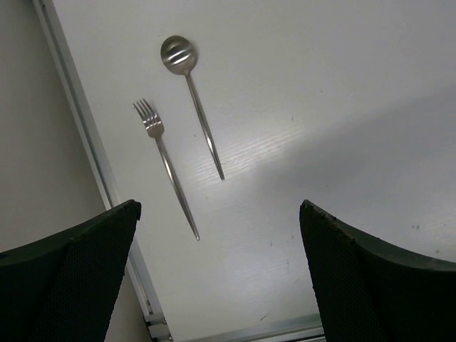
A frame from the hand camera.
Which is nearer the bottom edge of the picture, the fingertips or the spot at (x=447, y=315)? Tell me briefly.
The spot at (x=447, y=315) is closer to the bottom edge than the fingertips.
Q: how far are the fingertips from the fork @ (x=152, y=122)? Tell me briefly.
From the fingertips, the distance to the fork @ (x=152, y=122) comes to 12.1 inches.
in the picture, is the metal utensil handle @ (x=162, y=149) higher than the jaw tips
Yes.
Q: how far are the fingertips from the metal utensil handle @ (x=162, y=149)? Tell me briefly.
From the fingertips, the distance to the metal utensil handle @ (x=162, y=149) comes to 11.5 inches.
